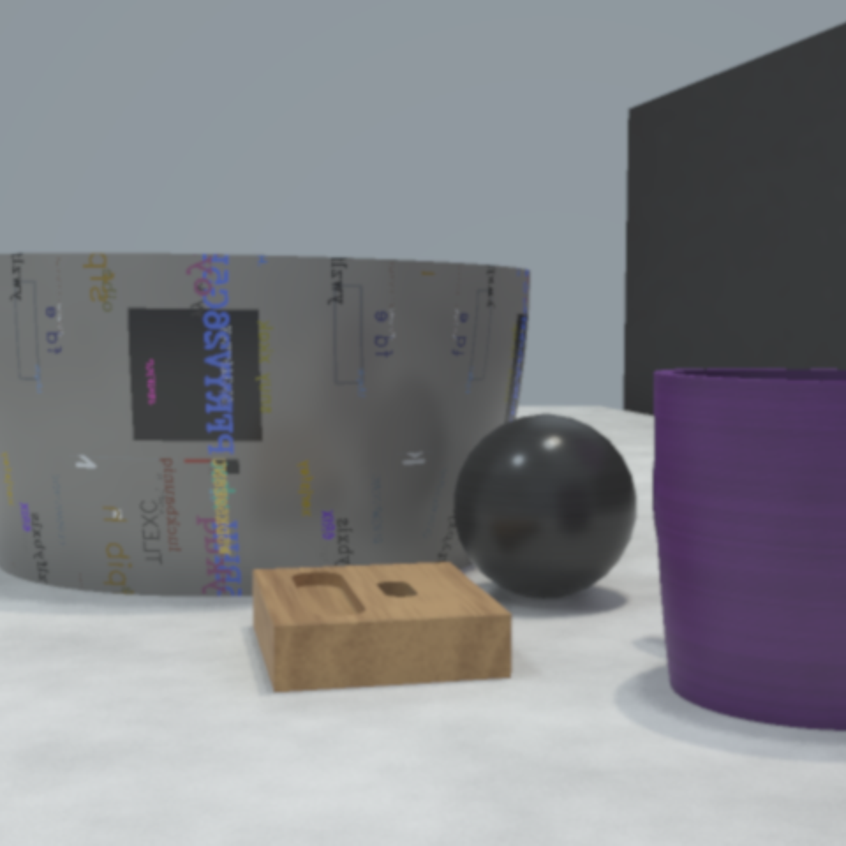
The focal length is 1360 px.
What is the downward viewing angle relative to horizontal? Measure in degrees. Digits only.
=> 4
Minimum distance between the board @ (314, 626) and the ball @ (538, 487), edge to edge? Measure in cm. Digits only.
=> 1.5
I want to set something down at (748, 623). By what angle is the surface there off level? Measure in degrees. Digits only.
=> 85
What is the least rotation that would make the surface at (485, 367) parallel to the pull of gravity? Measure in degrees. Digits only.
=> 6
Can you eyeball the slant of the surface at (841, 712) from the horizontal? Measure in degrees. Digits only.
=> 83
